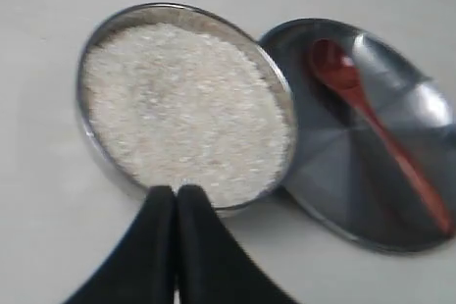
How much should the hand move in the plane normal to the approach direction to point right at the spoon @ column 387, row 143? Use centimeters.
right: 17.4 cm, down: 10.4 cm
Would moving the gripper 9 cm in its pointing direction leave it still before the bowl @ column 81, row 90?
yes
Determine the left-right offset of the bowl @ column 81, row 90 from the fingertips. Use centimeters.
left: 5.0 cm
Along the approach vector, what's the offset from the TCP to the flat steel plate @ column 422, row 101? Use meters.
0.291 m
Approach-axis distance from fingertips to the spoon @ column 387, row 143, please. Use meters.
0.252 m
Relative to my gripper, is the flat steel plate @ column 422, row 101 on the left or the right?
right
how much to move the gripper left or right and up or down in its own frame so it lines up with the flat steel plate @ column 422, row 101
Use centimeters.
right: 21.6 cm, down: 8.2 cm
